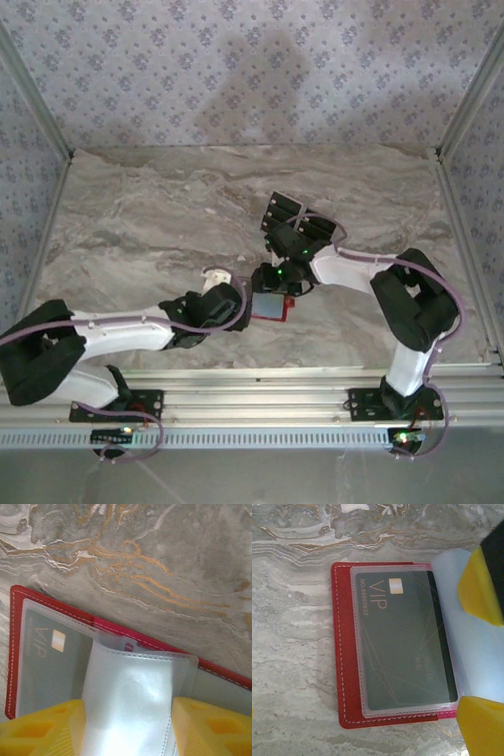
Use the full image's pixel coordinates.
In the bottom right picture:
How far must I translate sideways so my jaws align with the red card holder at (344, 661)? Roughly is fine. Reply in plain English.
6 millimetres to the left to line up with the red card holder at (344, 661).
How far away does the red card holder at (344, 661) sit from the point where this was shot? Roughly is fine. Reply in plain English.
The red card holder at (344, 661) sits about 126 millimetres away.
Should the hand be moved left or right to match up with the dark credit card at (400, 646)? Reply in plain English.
That's right.
